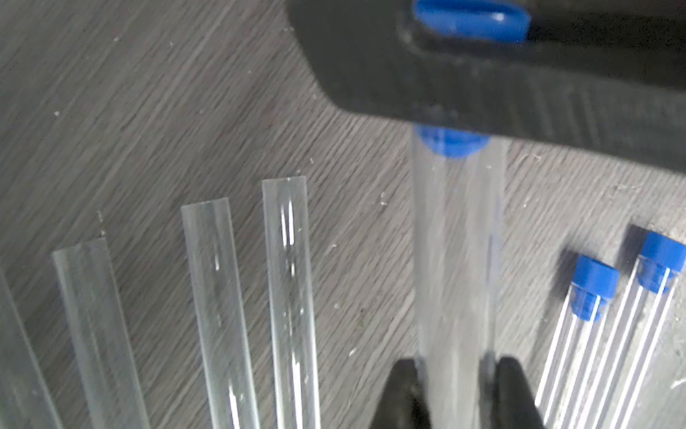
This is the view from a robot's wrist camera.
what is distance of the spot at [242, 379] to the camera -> 20 centimetres
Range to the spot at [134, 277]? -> 20 centimetres
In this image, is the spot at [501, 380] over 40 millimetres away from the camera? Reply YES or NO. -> YES
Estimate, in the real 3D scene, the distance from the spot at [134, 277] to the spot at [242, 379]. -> 5 centimetres
